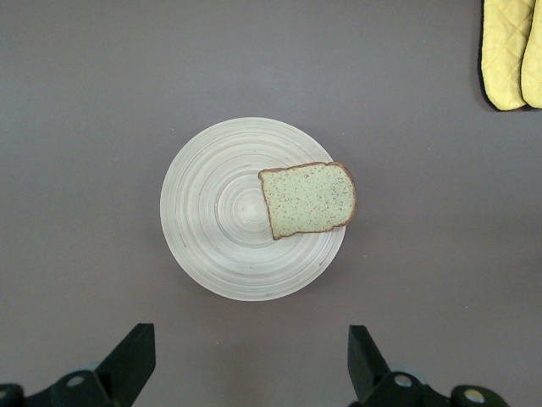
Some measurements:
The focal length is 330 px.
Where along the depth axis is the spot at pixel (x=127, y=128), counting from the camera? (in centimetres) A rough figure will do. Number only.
54
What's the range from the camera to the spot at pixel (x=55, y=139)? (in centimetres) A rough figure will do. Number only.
54
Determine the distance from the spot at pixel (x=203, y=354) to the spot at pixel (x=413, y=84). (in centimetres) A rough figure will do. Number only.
59
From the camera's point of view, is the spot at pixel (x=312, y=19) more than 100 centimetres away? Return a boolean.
False
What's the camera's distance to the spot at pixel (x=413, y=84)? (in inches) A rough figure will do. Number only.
21
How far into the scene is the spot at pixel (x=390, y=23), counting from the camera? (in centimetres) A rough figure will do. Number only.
51
